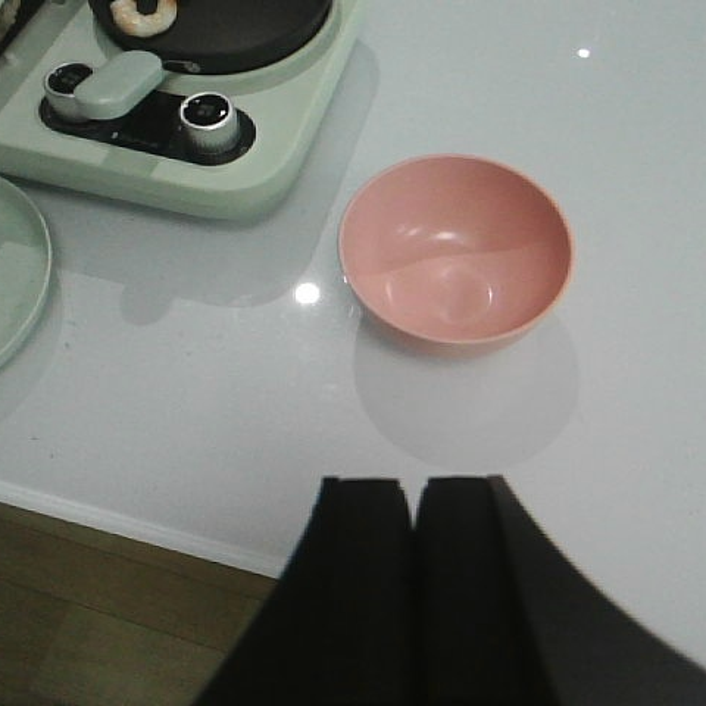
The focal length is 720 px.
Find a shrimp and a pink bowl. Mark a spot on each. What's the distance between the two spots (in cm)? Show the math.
Shrimp: at (141, 25), depth ≈ 47.8 cm
Pink bowl: at (455, 249), depth ≈ 45.9 cm
Offset across the image ≈ 25.2 cm
Depth offset = 47.8 - 45.9 = 1.9 cm
Total distance = √(offset across the image² + depth offset²) = √(25.2² + 1.9²) = 25.3 cm
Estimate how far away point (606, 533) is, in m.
0.387
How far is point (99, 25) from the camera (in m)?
0.482
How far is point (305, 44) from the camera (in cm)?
48.0
